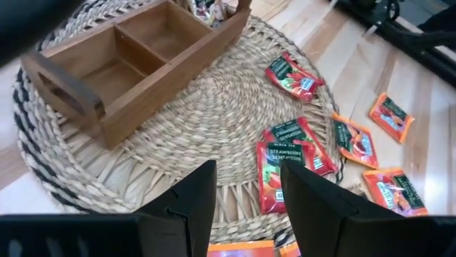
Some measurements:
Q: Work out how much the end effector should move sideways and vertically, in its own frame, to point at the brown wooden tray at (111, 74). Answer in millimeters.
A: left 131 millimeters / up 29 millimeters
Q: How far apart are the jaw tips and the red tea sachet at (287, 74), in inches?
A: roughly 9.8 inches
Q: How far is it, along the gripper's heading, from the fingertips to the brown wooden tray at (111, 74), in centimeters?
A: roughly 14.1 centimeters
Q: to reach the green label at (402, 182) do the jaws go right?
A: yes
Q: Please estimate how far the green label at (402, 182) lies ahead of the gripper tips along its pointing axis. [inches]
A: roughly 6.4 inches
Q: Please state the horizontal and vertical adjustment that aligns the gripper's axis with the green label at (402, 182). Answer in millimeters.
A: right 218 millimeters / down 111 millimeters
